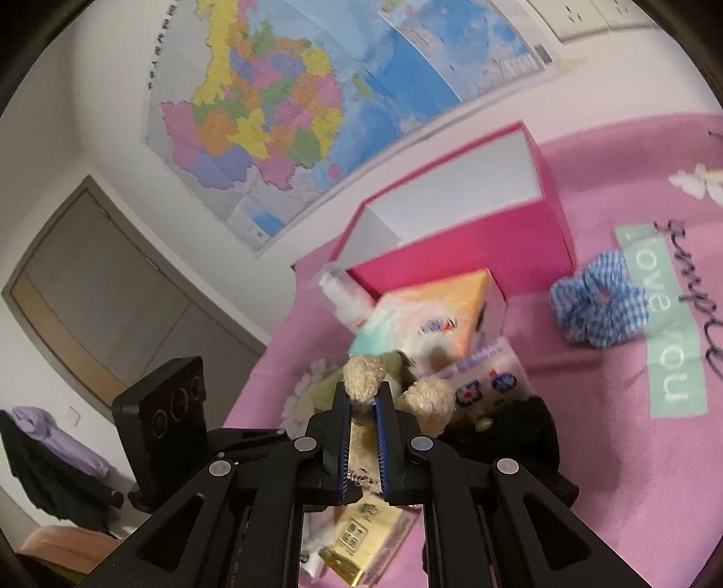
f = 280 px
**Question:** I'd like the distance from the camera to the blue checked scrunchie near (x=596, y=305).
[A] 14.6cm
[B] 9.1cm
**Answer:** [A] 14.6cm

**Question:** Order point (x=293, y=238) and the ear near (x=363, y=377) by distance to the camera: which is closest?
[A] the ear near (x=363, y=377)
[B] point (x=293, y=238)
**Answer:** [A] the ear near (x=363, y=377)

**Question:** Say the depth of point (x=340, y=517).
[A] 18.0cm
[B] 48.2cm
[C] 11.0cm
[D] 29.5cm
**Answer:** [A] 18.0cm

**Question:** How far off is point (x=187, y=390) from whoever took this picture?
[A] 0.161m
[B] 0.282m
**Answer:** [A] 0.161m

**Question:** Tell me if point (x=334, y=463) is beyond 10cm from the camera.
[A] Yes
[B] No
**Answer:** [B] No

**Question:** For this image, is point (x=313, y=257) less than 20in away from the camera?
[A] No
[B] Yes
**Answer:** [A] No

